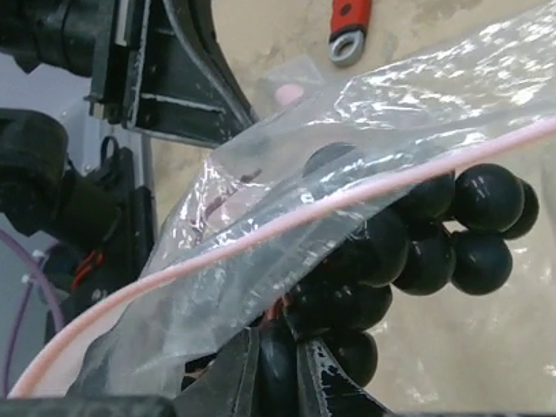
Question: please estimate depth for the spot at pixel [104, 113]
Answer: 349mm.

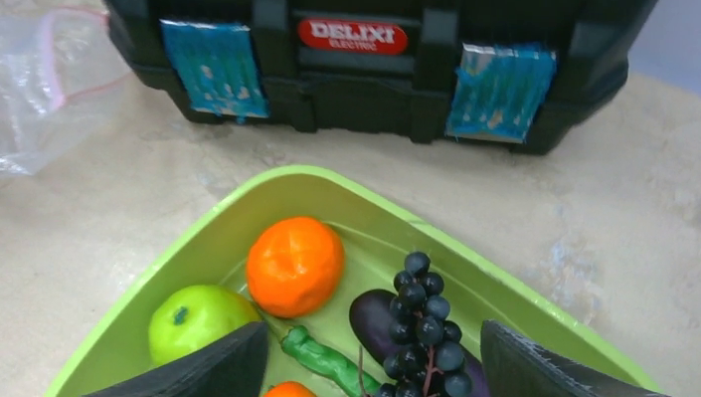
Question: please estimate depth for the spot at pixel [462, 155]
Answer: 432mm.

